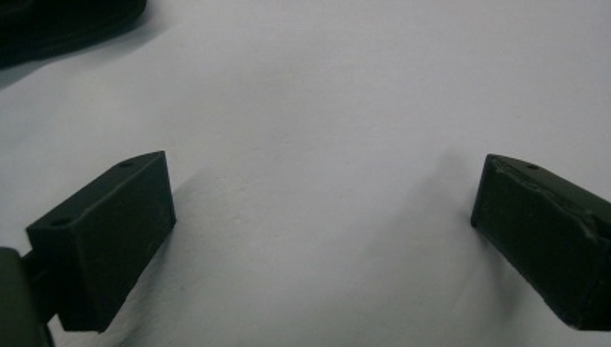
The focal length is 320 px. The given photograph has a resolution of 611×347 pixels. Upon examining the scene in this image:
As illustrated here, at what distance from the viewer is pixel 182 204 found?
0.099 m

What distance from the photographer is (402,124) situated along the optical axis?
114 millimetres

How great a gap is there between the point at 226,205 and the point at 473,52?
0.371 ft

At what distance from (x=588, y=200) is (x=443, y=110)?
62mm

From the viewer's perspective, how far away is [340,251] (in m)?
0.095

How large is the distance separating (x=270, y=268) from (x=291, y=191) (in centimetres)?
2.4

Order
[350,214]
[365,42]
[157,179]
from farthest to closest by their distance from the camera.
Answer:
[365,42] → [350,214] → [157,179]

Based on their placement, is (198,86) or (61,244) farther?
(198,86)

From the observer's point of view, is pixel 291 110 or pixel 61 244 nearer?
pixel 61 244

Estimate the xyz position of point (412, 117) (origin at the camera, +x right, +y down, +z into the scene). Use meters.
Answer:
(0.038, -0.020, 0.115)

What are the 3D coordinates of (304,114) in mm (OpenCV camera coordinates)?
(0, -21, 114)

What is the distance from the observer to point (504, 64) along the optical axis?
5.01 inches

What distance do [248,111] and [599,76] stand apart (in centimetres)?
13.8

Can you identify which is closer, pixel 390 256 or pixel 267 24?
pixel 390 256

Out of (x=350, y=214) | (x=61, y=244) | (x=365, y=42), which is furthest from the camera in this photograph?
(x=365, y=42)

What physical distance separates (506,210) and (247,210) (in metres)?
0.070

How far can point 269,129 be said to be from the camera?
11.1 centimetres

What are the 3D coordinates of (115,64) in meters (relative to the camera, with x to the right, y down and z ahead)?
(-0.072, -0.041, 0.120)

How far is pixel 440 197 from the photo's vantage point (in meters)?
0.103

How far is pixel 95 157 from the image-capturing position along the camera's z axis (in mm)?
104

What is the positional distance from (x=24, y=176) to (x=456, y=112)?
148 mm

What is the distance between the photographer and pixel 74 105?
0.368 feet

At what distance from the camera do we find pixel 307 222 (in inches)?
3.87
